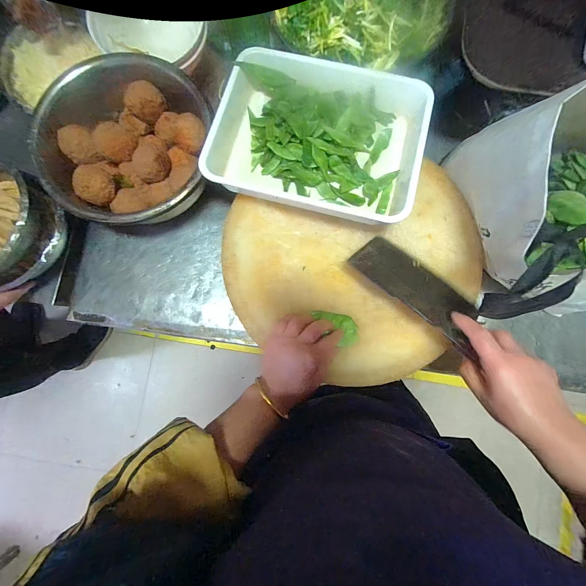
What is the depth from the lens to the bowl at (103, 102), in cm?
45.8
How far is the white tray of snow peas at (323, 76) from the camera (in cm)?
43.0
